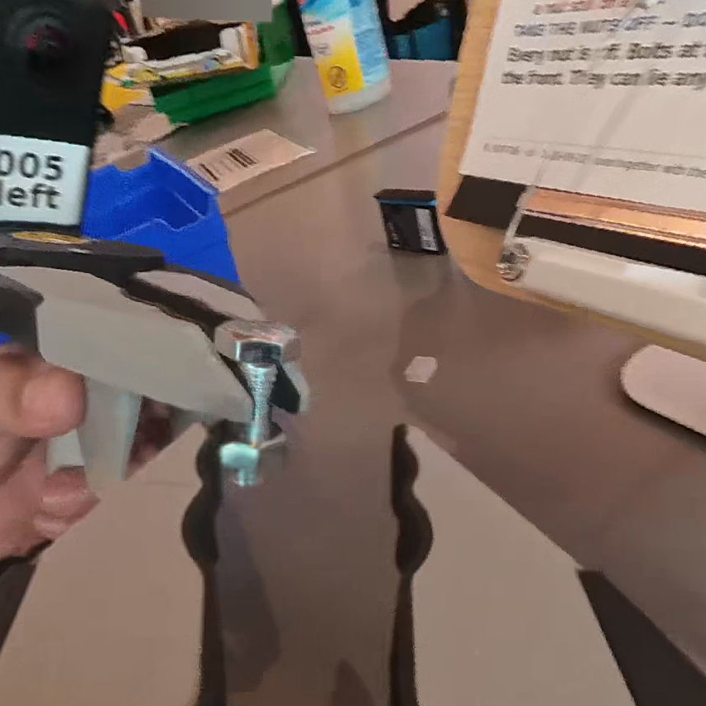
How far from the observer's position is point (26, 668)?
0.07m

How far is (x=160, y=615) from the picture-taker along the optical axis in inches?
3.07

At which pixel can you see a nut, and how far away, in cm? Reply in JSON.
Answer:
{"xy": [244, 458], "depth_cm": 14.7}

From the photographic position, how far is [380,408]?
34.5cm

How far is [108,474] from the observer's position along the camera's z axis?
17.9 cm

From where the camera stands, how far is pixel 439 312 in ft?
1.36

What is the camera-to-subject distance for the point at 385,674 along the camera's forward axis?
0.21m

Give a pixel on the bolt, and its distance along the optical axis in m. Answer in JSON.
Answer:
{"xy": [258, 378], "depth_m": 0.146}

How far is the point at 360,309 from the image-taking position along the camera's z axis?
1.470 ft

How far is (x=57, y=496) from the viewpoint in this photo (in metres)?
0.22
